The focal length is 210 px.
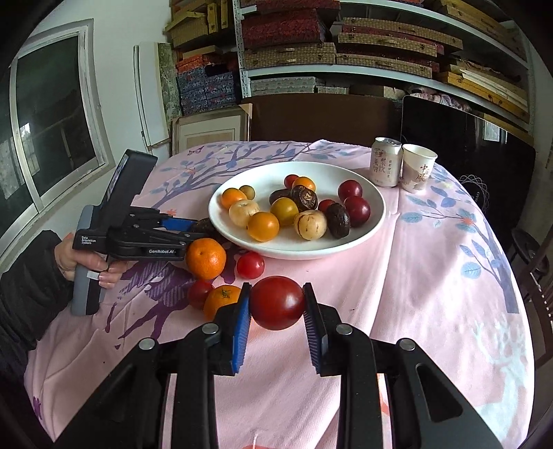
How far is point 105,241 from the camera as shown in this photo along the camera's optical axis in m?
0.157

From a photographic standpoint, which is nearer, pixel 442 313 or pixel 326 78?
pixel 442 313

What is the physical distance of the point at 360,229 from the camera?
10.28 inches

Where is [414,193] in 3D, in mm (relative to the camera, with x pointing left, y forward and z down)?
(-261, 341, -82)

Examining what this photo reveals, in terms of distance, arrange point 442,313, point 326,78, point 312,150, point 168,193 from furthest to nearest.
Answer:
point 326,78 → point 312,150 → point 168,193 → point 442,313

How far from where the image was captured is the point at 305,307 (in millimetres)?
105

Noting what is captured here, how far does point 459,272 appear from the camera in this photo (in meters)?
0.188

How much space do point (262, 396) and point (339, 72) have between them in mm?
1265

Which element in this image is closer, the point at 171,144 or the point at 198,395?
the point at 198,395

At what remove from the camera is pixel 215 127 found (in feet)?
3.949

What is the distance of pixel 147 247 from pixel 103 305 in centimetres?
13.6

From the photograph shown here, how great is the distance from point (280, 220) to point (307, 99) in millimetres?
1036

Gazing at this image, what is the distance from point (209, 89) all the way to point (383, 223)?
1.497 m

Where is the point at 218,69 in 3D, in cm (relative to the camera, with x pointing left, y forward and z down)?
(44.4, 119.1, -124.7)

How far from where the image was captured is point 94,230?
5.79 inches

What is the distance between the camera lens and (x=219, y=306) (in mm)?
169

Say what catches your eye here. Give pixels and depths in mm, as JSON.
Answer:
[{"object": "dark fruit", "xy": [204, 226], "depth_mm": 278}, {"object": "pink flowered cloth", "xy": [432, 276], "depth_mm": 196}, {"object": "white plate", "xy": [375, 214], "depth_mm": 264}, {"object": "paper cup", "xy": [417, 168], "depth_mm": 311}, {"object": "drink can", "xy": [386, 161], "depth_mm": 339}, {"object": "dark red tomato", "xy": [277, 302], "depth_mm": 101}]

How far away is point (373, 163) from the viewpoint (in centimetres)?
36.5
